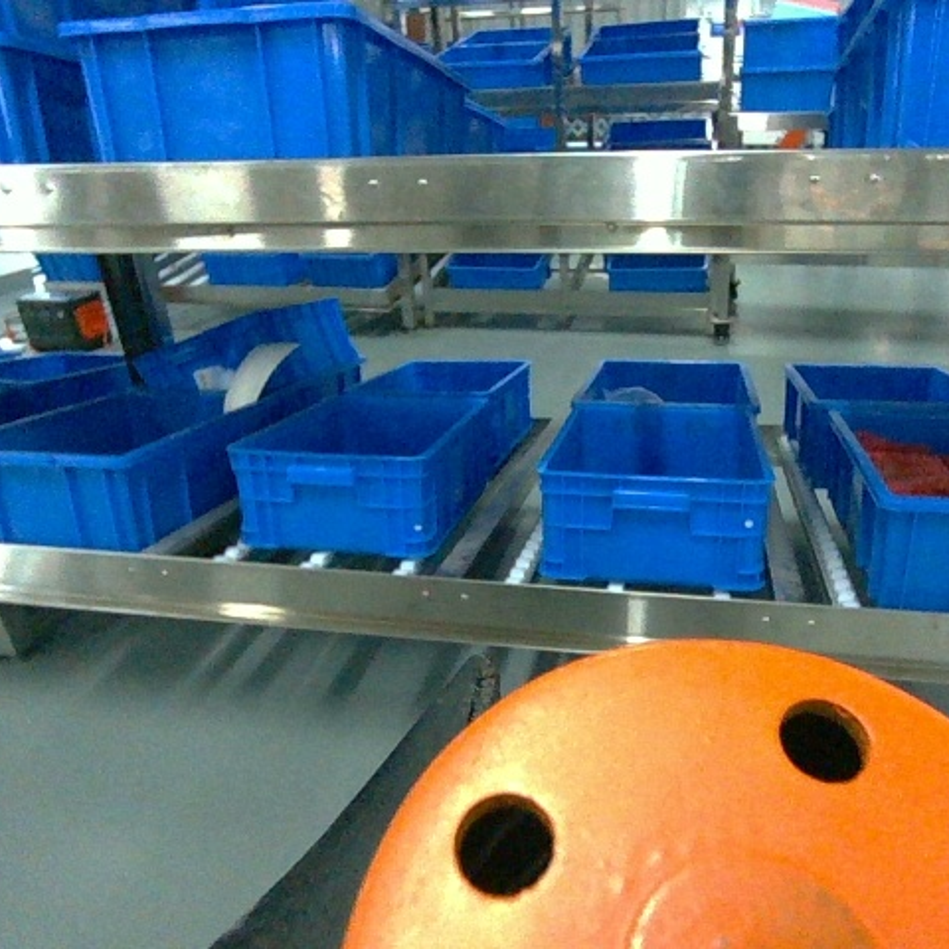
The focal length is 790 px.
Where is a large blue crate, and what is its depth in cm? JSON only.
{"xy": [362, 475], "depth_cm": 119.8}
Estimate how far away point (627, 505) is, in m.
1.10
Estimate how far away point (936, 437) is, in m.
1.44
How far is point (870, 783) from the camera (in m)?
0.07
